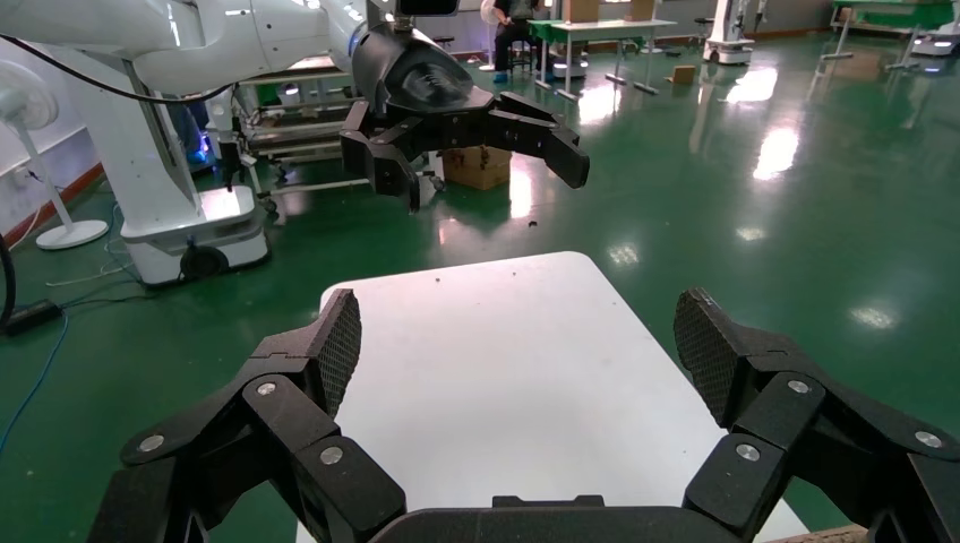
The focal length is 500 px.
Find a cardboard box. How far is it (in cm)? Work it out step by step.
Position in the image: (474, 164)
Edge pixels: (444, 167), (510, 167)
Size in pixels = 510 - 444 = 66 px
Actual size ~ 43.5 cm
Depth = focal length * actual size / size in pixels = 500 * 43.5 / 66 = 329.5 cm
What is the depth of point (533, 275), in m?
1.023
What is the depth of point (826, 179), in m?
2.887
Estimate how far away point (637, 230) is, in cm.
248.5
